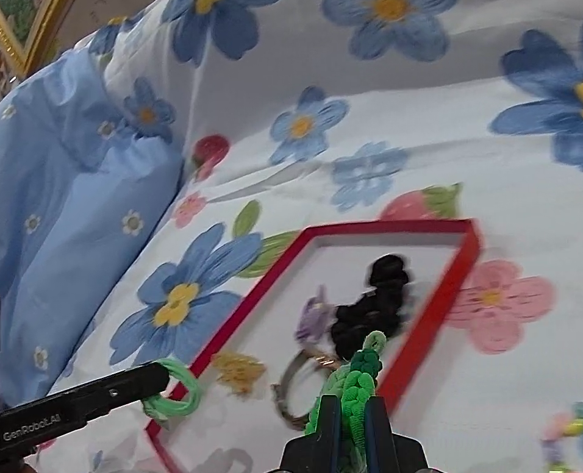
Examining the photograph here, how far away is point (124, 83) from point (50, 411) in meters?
0.807

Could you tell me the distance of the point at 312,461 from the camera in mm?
81

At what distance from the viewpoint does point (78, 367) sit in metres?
0.538

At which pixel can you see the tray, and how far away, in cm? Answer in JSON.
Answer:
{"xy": [438, 294], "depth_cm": 23.7}

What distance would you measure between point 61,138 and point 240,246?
2.142ft

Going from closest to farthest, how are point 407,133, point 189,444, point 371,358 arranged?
point 371,358 < point 189,444 < point 407,133

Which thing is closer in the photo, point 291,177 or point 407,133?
point 407,133

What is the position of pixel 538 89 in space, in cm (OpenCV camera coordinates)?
(28.2, -19.5, 35.9)

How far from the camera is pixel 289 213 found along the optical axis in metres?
0.506

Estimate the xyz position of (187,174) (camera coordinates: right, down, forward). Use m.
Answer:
(-0.226, -0.140, 0.791)

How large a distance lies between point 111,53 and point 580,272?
104.0cm

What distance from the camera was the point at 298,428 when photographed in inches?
9.73

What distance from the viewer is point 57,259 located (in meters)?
0.644

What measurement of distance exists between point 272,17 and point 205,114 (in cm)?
24.7

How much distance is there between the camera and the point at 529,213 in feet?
0.876

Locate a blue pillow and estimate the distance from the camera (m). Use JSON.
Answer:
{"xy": [36, 208], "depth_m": 0.752}

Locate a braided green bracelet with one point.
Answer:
(356, 385)

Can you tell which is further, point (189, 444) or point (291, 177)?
point (291, 177)

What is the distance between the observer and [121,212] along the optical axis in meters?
0.703

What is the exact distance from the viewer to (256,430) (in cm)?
26.9
